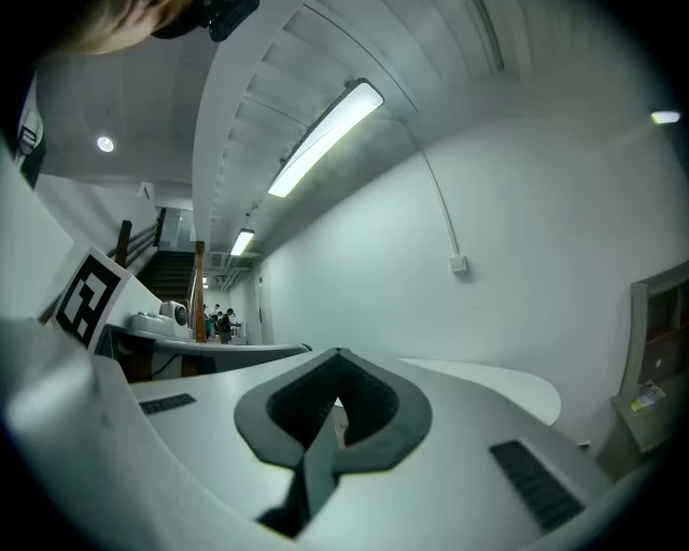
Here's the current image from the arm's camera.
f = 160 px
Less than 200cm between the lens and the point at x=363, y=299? yes
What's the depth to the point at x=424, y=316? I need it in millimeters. Maybe 973mm.
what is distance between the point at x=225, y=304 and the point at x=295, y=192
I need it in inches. 166.0in or so.
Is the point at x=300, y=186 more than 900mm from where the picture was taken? yes
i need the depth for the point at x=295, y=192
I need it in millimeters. The depth is 1957mm.
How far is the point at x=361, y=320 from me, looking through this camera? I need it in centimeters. I'd estimate 135.5cm.
